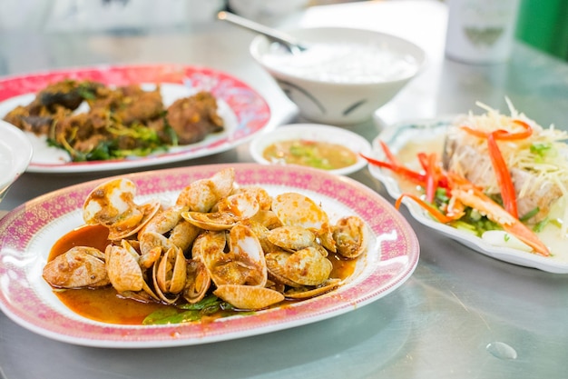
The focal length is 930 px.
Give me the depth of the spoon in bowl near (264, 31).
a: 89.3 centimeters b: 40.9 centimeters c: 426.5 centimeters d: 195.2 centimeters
a: 89.3 centimeters
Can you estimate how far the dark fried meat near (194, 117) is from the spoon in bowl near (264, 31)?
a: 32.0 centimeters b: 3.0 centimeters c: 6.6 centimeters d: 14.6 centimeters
d: 14.6 centimeters
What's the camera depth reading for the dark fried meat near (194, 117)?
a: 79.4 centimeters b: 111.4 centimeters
a: 79.4 centimeters
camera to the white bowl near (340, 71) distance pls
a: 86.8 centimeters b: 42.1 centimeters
a: 86.8 centimeters
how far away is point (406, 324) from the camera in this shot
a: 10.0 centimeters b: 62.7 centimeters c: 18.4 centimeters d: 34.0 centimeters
b: 62.7 centimeters
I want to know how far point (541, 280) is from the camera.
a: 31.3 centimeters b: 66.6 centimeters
b: 66.6 centimeters
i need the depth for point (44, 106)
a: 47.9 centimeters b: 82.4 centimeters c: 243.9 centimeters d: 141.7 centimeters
b: 82.4 centimeters
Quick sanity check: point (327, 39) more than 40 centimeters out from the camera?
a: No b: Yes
b: Yes
